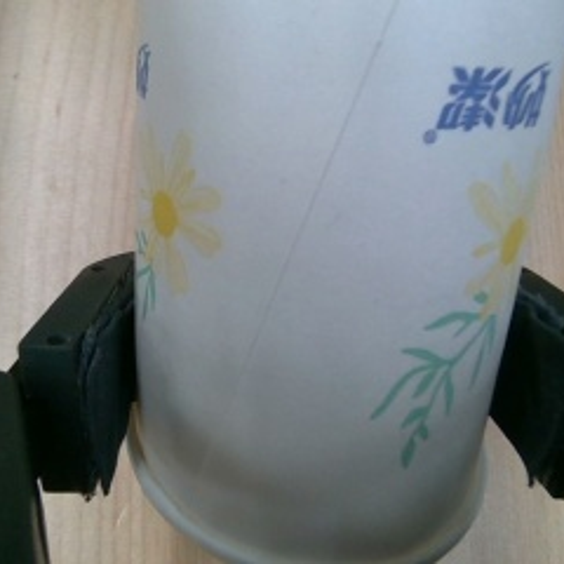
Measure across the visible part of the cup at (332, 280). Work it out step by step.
Real size ≈ 5.5 cm
Edges: (134, 278), (515, 283)
Size in pixels = √((515 - 134)² + (283 - 278)²) = 381 px
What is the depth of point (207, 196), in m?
0.06
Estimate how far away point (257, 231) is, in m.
0.06
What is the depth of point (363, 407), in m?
0.07
